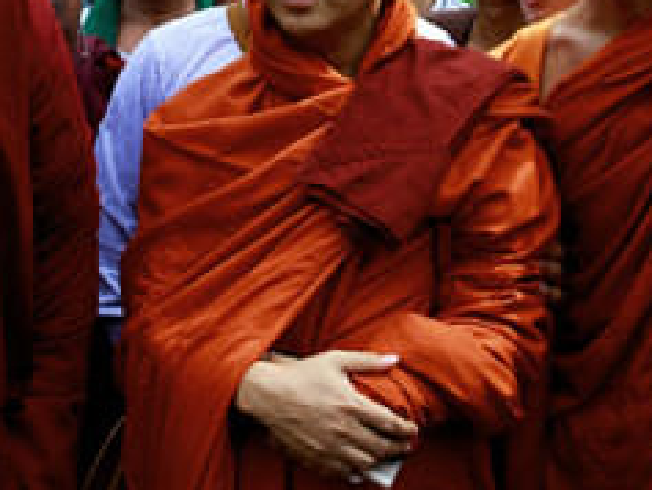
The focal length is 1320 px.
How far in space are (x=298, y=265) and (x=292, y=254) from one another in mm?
26

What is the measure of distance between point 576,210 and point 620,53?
325 mm

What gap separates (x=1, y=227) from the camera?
2.37m

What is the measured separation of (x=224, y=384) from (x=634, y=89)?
99 centimetres

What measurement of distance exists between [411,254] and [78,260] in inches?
25.2

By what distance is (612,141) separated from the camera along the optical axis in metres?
2.63

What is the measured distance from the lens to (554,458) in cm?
269

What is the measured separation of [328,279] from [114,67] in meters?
1.76

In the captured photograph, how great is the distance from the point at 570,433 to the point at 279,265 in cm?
67

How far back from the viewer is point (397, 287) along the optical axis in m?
2.53

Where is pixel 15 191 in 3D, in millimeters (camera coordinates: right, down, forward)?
(-557, -96, 2337)

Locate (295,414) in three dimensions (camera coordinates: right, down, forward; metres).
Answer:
(-0.06, 0.30, 2.37)

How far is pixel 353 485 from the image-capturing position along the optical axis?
2.46 m

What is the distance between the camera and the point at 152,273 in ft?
8.61

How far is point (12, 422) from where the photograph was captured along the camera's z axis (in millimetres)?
2453

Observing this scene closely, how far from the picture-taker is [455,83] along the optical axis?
8.39ft

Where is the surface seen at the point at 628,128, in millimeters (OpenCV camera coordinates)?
(589, -230, 2619)

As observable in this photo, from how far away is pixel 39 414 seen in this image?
2.44 metres
